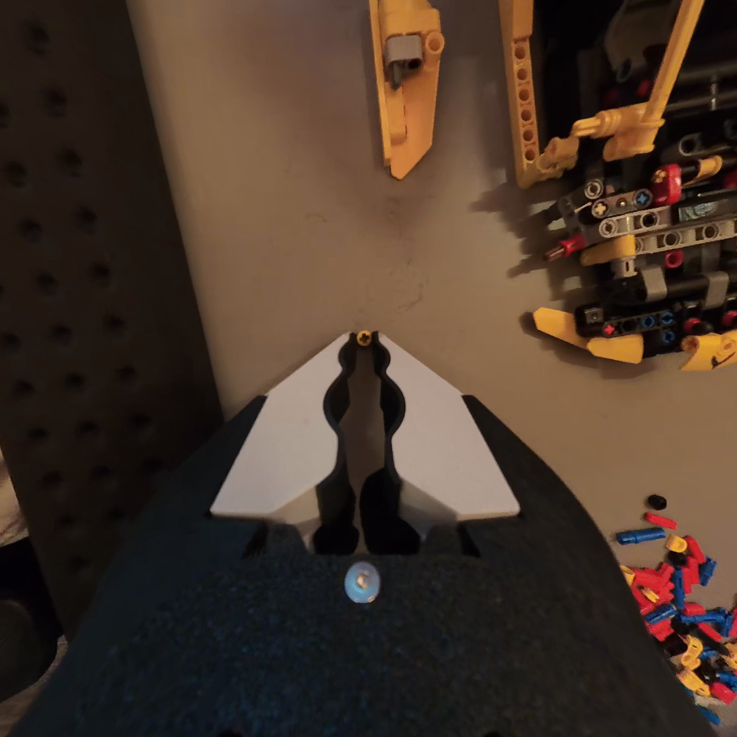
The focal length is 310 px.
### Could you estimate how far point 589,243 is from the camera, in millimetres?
131 mm.

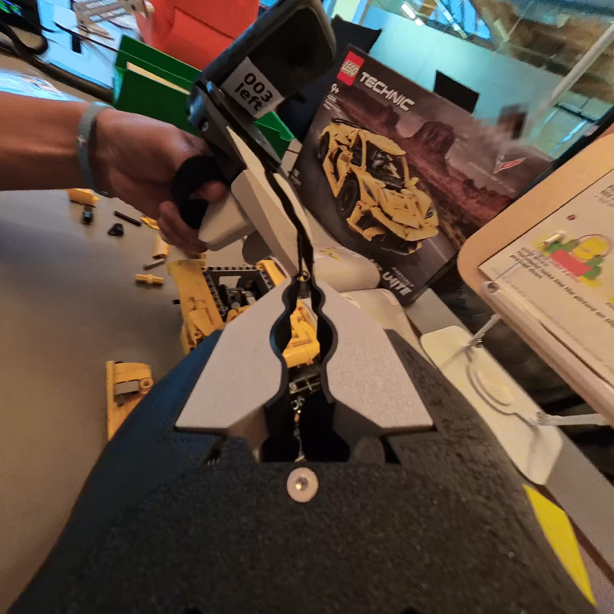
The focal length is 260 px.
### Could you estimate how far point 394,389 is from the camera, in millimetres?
73 mm.

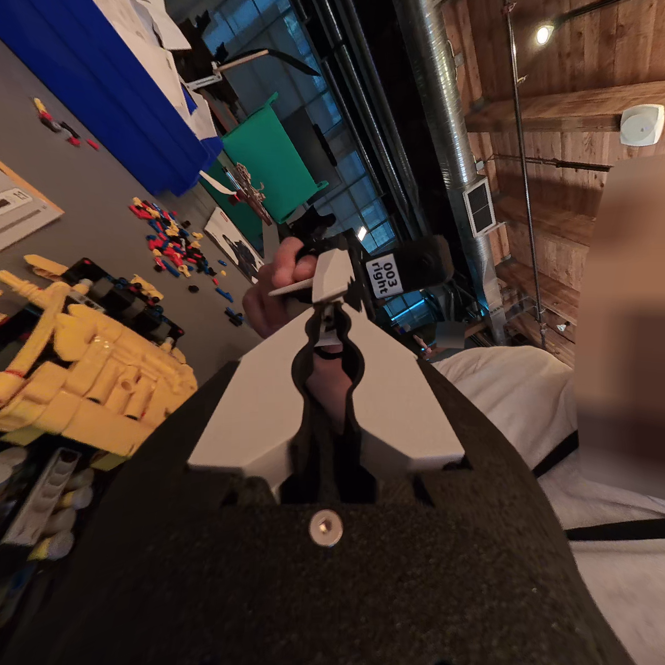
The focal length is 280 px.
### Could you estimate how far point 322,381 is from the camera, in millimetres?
405 mm.

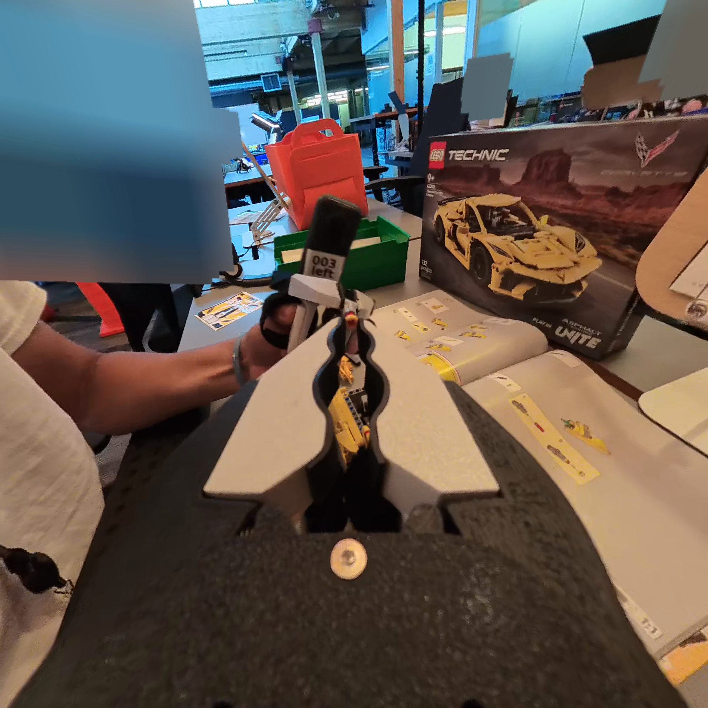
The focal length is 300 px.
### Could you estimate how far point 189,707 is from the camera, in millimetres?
36 mm.

